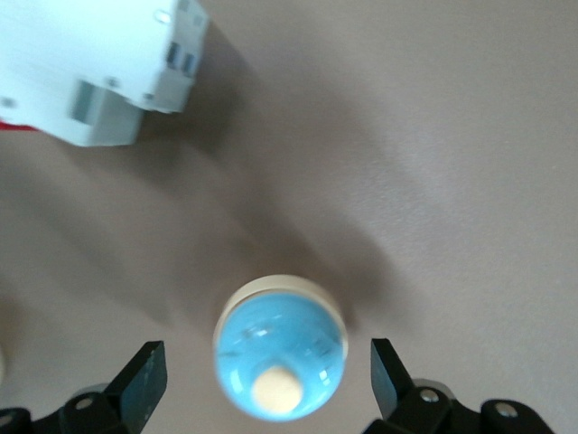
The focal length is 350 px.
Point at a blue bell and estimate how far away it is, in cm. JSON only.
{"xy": [281, 359], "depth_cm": 13.9}
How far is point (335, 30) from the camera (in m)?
0.147
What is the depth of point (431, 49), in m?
0.147
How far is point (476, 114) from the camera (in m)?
0.152
